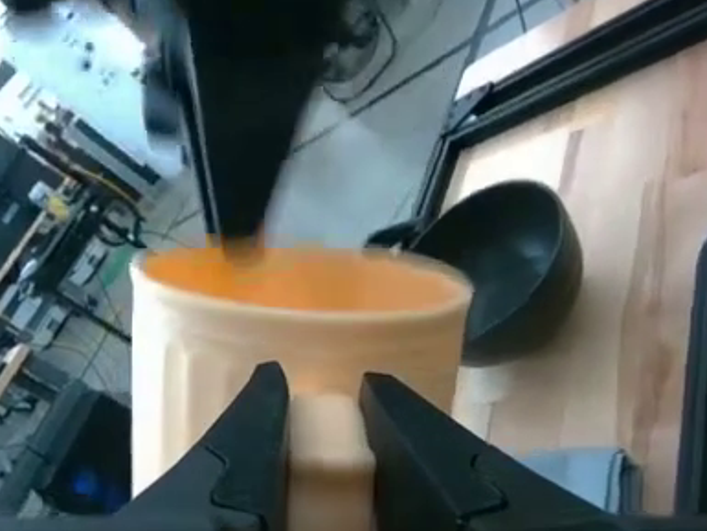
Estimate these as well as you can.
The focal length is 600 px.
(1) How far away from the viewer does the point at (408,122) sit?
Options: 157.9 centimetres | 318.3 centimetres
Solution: 318.3 centimetres
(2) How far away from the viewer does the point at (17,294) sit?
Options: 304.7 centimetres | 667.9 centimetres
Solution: 304.7 centimetres
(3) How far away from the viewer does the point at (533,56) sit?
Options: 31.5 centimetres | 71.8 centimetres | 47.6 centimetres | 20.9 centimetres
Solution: 71.8 centimetres
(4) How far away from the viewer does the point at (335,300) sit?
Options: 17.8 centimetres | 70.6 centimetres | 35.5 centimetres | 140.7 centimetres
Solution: 17.8 centimetres
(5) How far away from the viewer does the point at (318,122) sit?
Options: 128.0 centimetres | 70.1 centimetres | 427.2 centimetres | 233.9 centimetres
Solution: 427.2 centimetres
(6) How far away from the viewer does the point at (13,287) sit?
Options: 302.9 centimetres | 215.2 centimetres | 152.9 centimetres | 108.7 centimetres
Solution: 302.9 centimetres
